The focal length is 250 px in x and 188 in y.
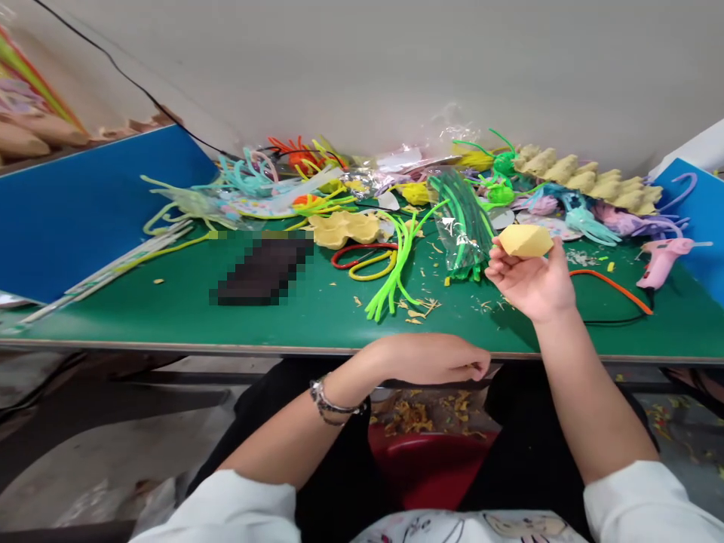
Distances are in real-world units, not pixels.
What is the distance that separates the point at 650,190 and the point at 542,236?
1.415 ft

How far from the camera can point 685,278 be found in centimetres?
26.0

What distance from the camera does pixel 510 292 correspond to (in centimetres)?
23.8

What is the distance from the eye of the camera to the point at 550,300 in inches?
7.68

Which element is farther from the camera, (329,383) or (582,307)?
(582,307)

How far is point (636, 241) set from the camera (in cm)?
33.6

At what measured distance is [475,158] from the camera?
49.3 cm

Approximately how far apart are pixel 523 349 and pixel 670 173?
21.46 inches

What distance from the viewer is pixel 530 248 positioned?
0.594 ft

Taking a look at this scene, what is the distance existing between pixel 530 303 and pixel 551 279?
4.4 cm

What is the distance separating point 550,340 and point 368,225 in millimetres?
355

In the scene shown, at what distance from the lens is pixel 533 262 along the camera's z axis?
218 mm

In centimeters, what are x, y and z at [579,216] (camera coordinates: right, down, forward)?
(39.1, -13.7, 35.3)

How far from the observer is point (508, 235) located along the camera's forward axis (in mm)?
195

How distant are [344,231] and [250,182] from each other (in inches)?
10.37

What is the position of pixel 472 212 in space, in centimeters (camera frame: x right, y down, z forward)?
(18.1, -13.3, 37.9)

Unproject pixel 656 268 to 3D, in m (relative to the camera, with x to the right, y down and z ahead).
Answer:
(0.434, -0.005, 0.251)

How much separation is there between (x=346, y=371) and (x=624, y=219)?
0.533m

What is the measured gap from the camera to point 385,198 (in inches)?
19.92
